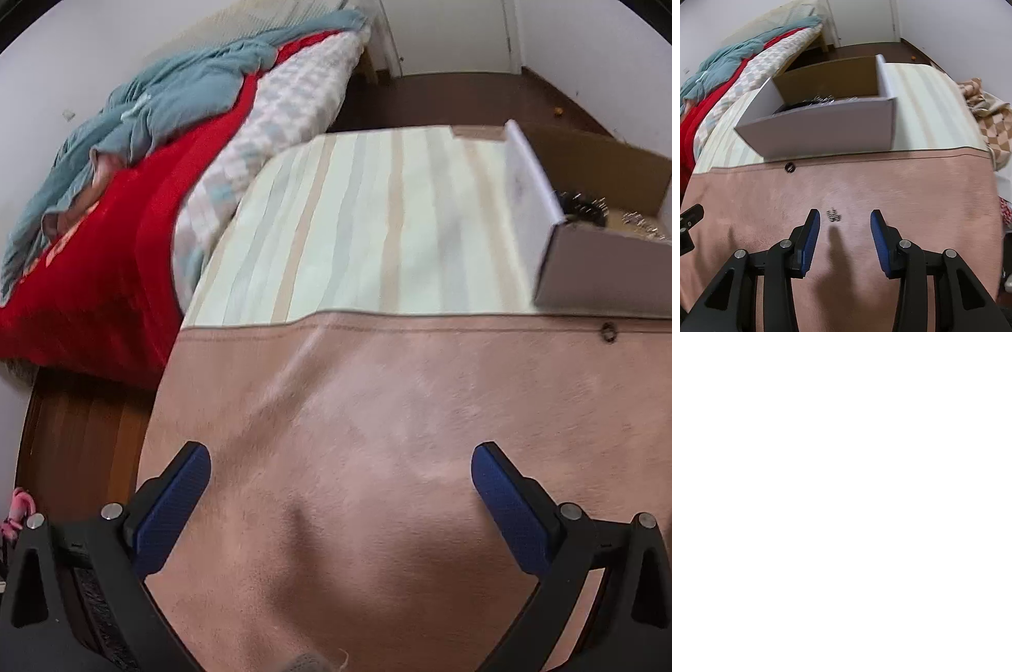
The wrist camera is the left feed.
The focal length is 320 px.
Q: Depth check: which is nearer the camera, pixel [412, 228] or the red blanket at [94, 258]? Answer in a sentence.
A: Checking pixel [412, 228] against the red blanket at [94, 258], the one with less depth is pixel [412, 228].
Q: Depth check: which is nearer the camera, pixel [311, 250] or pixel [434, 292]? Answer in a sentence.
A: Checking pixel [311, 250] against pixel [434, 292], the one with less depth is pixel [434, 292].
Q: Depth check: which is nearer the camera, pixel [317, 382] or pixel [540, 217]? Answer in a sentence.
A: Checking pixel [317, 382] against pixel [540, 217], the one with less depth is pixel [540, 217].
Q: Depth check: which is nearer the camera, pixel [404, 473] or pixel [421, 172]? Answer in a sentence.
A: Checking pixel [404, 473] against pixel [421, 172], the one with less depth is pixel [404, 473].
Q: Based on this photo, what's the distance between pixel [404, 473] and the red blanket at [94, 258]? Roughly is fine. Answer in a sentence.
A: The actual distance between pixel [404, 473] and the red blanket at [94, 258] is close to 42 cm.
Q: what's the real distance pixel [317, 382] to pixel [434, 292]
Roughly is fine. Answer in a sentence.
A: A straight line from pixel [317, 382] to pixel [434, 292] would be 10 cm long.
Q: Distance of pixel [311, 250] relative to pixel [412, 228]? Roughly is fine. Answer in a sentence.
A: In the real scene, pixel [412, 228] and pixel [311, 250] are separated by 8 cm, point to point.
